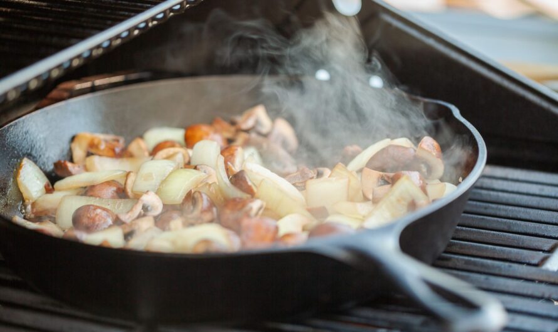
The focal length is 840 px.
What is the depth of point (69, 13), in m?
0.483
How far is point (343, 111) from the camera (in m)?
0.634
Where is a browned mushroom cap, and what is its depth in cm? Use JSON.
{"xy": [392, 159], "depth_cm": 51.3}
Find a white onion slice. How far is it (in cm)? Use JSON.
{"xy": [85, 200], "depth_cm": 49.9}
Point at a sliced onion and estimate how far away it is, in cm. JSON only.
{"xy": [190, 238], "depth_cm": 42.7}
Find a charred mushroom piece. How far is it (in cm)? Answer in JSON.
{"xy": [239, 212], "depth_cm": 45.0}
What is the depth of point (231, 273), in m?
0.400
